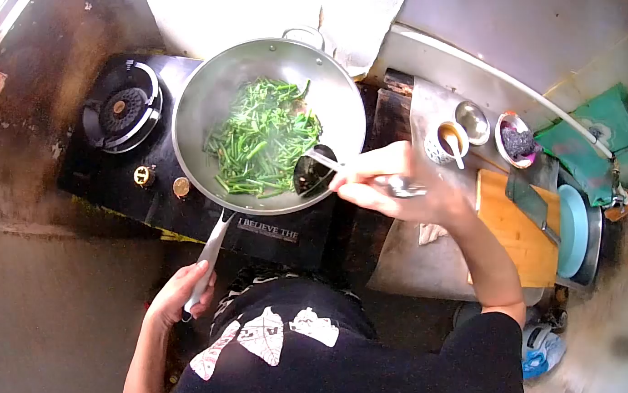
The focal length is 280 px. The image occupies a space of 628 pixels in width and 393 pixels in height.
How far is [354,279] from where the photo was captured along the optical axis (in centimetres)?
58.9

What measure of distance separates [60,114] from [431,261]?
102.8 centimetres

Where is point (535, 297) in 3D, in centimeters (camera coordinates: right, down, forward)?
(70.6, 31.0, 62.8)

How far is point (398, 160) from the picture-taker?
0.247m

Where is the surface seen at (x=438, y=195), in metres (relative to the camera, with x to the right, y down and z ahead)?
(0.120, -0.001, 0.251)

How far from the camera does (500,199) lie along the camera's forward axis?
0.600 m

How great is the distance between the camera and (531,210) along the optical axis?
608mm

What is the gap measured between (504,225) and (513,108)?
33.5 cm

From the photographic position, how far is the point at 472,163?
63.6cm

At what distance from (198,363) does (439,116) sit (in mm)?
693

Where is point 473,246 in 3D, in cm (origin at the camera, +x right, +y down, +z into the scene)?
(17.8, 5.5, 27.1)

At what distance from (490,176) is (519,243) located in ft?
0.666

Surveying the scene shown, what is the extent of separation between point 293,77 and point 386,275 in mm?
474

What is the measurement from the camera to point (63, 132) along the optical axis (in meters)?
0.531

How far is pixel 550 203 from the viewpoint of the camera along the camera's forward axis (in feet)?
2.047

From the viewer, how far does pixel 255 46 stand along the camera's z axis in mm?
495

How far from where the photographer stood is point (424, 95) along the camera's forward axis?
0.636 meters
